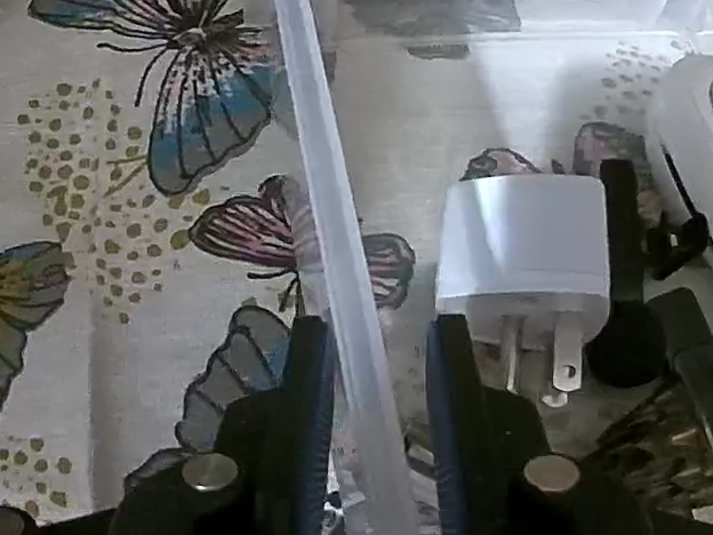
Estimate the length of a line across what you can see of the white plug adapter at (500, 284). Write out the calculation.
Real span ≈ 3.6 cm
Opposite edges: (437, 280), (609, 293)
Apparent span = √((609 - 437)² + (293 - 280)²) = 172 px
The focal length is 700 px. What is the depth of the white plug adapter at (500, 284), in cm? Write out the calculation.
Distance = focal length · real span / apparent span = 700 · 3.6 / 172 = 14.7 cm
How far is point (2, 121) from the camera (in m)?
0.180
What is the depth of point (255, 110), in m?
0.192
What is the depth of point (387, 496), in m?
0.082
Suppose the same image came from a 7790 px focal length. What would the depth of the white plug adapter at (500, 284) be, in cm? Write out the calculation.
Distance = focal length · real span / apparent span = 7790 · 3.6 / 172 = 163.0 cm
